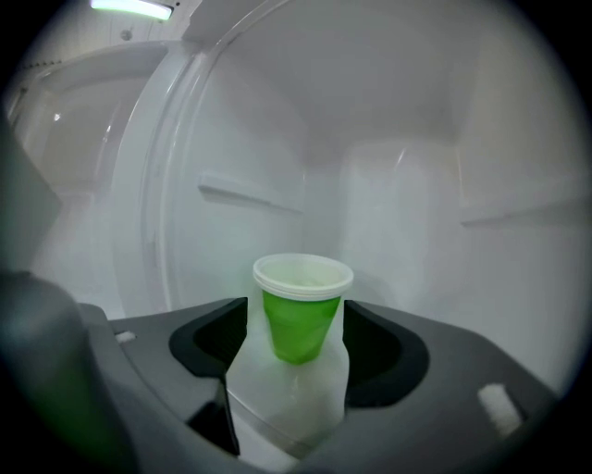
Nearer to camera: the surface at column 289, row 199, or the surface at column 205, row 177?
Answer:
the surface at column 205, row 177
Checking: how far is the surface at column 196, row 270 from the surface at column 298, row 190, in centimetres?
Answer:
approx. 14.5 cm
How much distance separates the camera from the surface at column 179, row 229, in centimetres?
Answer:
approx. 8.3 cm
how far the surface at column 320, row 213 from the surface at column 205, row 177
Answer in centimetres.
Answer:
approx. 13.5 cm
